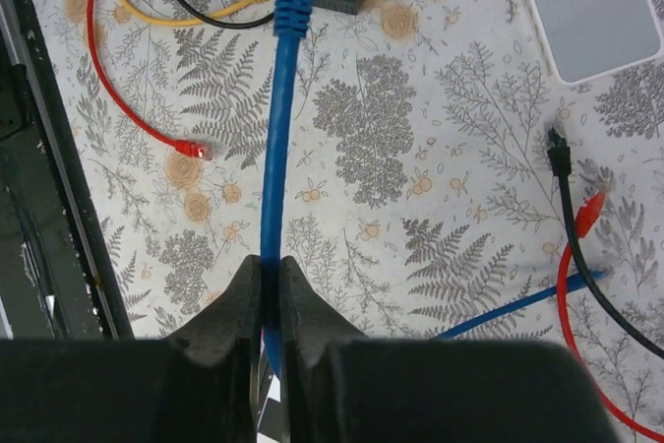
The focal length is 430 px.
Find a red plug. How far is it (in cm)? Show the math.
Position in the image: (589, 211)
Edge pixels: (577, 229), (603, 193)
Apparent span = √((603 − 577)² + (229 − 193)²) = 44 px
Physical span ≈ 3.5 cm
Depth = focal length × physical span / apparent span = 430 × 3.5 / 44 = 34.2 cm
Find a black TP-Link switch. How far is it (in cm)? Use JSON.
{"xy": [346, 0], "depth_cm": 34.3}
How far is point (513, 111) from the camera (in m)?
0.343
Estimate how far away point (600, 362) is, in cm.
33.4
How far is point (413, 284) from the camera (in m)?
0.370
